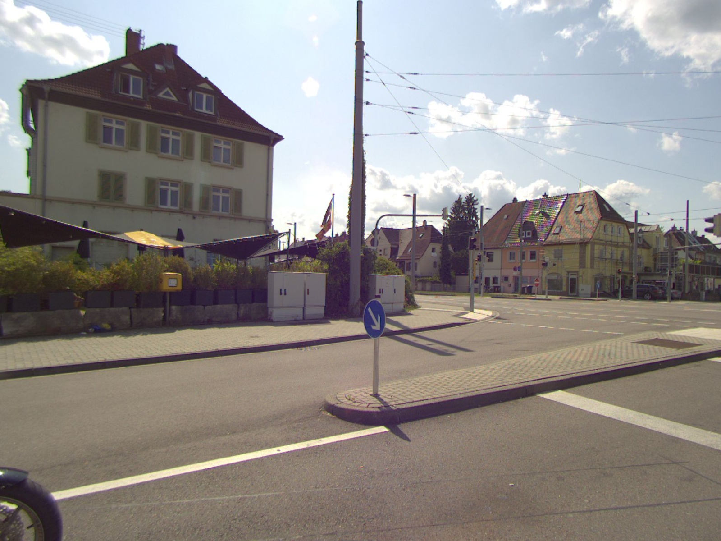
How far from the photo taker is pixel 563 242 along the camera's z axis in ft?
178

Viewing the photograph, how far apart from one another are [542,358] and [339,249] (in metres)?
10.0

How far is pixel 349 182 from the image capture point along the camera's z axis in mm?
15844

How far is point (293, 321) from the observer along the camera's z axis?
13085 millimetres

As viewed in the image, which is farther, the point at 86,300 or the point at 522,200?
the point at 522,200

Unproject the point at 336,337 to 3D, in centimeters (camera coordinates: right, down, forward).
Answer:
(-59, 158, 1085)

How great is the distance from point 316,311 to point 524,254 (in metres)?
49.4

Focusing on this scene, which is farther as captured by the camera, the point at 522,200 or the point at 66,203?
the point at 522,200

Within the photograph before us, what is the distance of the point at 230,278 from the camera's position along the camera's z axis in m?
13.5

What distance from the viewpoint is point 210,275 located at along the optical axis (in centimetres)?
1295

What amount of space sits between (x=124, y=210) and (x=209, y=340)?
1923 cm

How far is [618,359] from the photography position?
707cm

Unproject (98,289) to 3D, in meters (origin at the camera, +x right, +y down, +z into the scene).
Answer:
(-6.56, 0.46, 10.97)

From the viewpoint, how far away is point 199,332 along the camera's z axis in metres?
10.4

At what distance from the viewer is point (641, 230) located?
59.9 metres

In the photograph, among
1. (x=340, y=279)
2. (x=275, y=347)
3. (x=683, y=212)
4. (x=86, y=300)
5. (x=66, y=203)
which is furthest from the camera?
(x=683, y=212)

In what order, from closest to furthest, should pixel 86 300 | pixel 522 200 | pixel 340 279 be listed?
pixel 86 300 → pixel 340 279 → pixel 522 200

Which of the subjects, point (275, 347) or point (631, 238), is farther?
point (631, 238)

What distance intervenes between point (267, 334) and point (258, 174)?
69.3 ft

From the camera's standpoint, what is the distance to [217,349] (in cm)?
879

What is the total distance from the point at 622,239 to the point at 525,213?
39.9ft

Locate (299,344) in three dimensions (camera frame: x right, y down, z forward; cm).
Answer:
(-138, 159, 994)

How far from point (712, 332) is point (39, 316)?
16.4 meters
